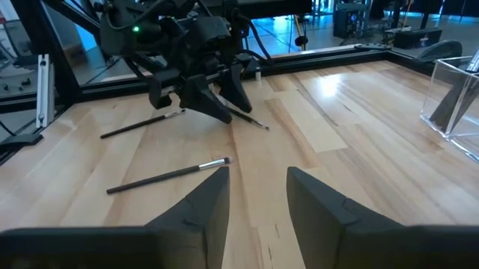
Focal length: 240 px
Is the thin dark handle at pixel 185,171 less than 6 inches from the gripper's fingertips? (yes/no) No.
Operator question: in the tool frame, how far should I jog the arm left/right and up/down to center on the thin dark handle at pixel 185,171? Left by 2.8 inches; down by 3.3 inches.
